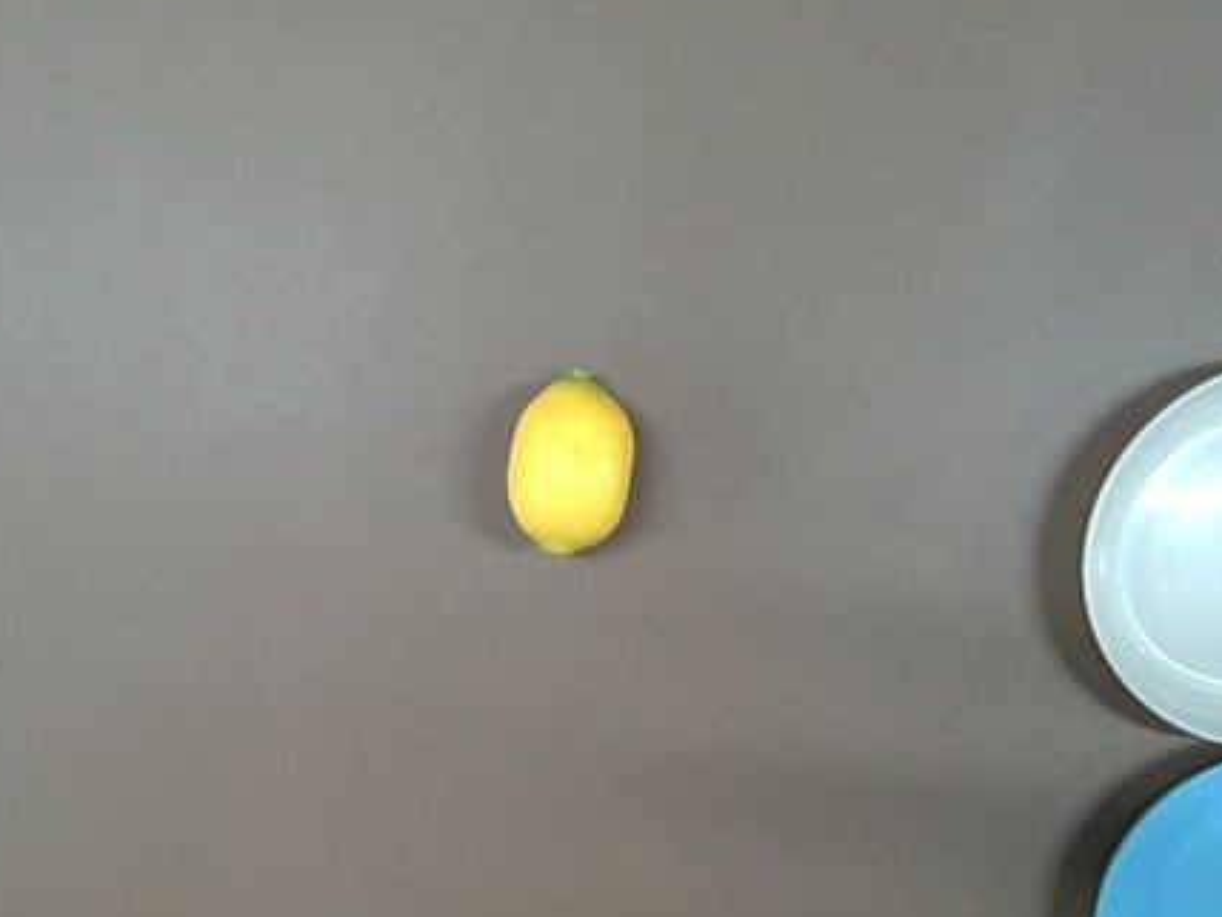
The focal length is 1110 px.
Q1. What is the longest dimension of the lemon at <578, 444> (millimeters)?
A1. 87 mm

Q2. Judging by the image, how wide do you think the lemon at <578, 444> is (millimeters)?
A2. 61 mm

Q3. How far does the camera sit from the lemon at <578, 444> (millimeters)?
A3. 540 mm

